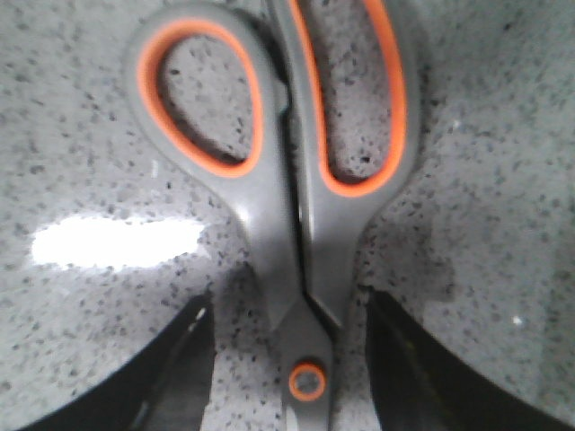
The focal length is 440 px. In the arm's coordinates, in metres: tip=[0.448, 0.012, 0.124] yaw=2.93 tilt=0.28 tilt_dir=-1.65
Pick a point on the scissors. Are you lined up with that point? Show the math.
Scissors: at (304, 274)
Where the gripper would land: (294, 309)
Offset right in the image ~ 0.003 m
Offset up in the image ~ 0.010 m
Image right, in the arm's axes = (cos(yaw), sin(yaw)) = (cos(2.93), sin(2.93)) = (-0.978, 0.210)
Image up, in the arm's axes = (-sin(yaw), cos(yaw)) = (-0.210, -0.978)
Move = offset right * image right + offset up * image up = 0.003 * (-0.978, 0.210) + 0.010 * (-0.210, -0.978) = (-0.005, -0.009) m
Target = tip + move = (0.448, 0.012) + (-0.005, -0.009) = (0.443, 0.003) m
Length of the move = sqrt((-0.005)**2 + (-0.009)**2) = 0.010 m
Lined up (within 0.02 m)? 0.010 < 0.02, so yes
